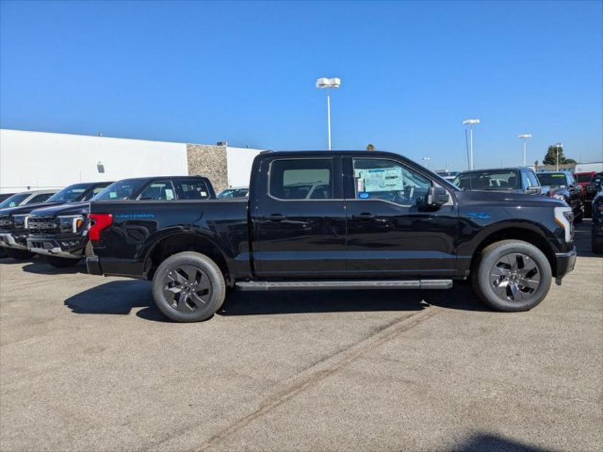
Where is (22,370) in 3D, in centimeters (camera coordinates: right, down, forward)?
(-265, 137, 447)

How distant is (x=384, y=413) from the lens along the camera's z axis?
3.39 m

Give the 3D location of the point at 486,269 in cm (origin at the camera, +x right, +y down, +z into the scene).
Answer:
(221, 52, 561)

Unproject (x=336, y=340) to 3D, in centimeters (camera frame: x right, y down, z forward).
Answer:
(36, 120, 493)

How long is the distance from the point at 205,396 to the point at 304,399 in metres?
0.81

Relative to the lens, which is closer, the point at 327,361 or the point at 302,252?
the point at 327,361

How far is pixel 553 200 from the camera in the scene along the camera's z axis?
19.0 feet

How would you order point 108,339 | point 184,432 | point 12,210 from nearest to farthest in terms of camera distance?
point 184,432 → point 108,339 → point 12,210

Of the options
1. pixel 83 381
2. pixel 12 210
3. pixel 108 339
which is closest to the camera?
pixel 83 381

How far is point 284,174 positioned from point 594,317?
157 inches

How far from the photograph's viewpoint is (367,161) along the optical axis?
5785 millimetres

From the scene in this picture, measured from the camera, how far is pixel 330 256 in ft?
18.5

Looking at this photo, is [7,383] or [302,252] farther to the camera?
[302,252]

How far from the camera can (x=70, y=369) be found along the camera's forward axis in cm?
443

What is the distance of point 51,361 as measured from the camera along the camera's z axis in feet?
15.3

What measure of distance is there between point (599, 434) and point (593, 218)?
7.53 meters

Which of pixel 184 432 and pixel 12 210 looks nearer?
pixel 184 432

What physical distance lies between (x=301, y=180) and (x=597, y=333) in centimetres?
362

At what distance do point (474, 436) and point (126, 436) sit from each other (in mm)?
2341

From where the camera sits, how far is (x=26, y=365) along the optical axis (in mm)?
4578

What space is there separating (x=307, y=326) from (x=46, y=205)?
7.99 meters

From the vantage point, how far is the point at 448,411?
3.40 meters

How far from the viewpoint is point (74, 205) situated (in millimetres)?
9617
